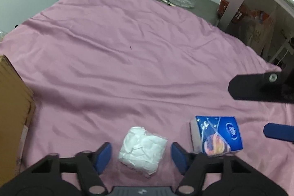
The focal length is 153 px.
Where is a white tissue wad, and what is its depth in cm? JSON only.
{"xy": [142, 154], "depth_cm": 13.0}
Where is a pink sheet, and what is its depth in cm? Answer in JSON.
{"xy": [133, 64], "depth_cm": 23.8}
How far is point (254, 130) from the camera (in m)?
0.21
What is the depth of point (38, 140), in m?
0.16
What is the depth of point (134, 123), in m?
0.18
